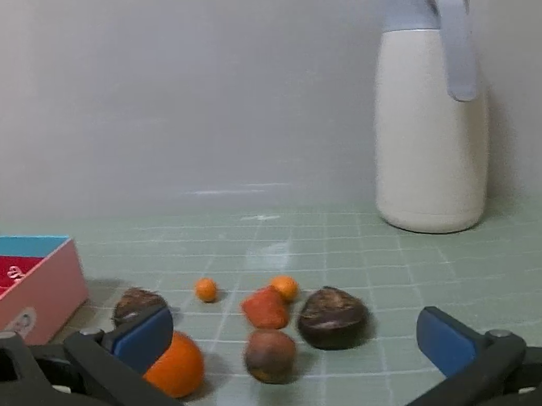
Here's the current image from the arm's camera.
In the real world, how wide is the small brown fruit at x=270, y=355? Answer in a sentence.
Width-wise, the small brown fruit at x=270, y=355 comes in at 2.9 cm.
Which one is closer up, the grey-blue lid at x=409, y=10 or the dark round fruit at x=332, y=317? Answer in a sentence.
Comparing the grey-blue lid at x=409, y=10 and the dark round fruit at x=332, y=317, the smaller distance from the camera belongs to the dark round fruit.
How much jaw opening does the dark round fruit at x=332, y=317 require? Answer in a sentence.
Width-wise, the dark round fruit at x=332, y=317 comes in at 4.3 cm.
